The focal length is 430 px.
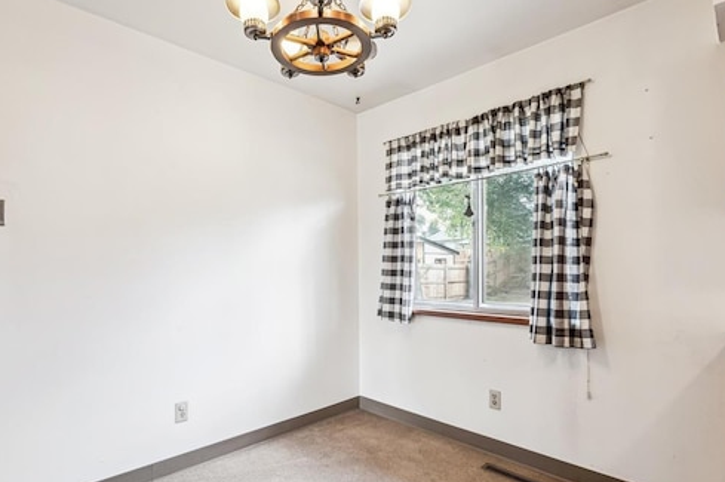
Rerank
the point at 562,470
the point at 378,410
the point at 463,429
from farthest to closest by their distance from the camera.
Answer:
the point at 378,410, the point at 463,429, the point at 562,470

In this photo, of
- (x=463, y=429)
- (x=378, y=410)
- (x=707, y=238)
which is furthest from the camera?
(x=378, y=410)

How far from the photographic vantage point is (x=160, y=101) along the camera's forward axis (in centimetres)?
251

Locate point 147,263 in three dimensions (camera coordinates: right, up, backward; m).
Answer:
(-1.22, -0.13, -2.39)

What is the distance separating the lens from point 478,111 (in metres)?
2.94

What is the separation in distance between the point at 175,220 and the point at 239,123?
2.63 feet

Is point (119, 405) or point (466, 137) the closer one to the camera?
point (119, 405)

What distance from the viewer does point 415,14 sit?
2334 mm

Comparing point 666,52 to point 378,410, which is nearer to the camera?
point 666,52

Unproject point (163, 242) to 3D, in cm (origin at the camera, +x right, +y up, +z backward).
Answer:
(-116, -1, -247)

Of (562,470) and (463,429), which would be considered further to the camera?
(463,429)

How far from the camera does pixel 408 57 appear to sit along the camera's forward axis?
9.11 ft

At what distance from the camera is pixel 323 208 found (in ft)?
11.2

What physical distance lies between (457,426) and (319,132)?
2.38 meters

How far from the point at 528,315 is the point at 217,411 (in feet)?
6.67

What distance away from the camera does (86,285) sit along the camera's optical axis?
2155 millimetres

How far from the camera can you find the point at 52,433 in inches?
78.4

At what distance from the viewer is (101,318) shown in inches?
86.4

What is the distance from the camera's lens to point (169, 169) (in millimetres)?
2526

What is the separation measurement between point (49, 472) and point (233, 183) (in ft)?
6.11

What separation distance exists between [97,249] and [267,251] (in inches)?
42.7

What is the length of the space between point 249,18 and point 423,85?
188 centimetres

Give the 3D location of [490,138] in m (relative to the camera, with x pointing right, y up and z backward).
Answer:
(0.80, 0.64, -2.82)
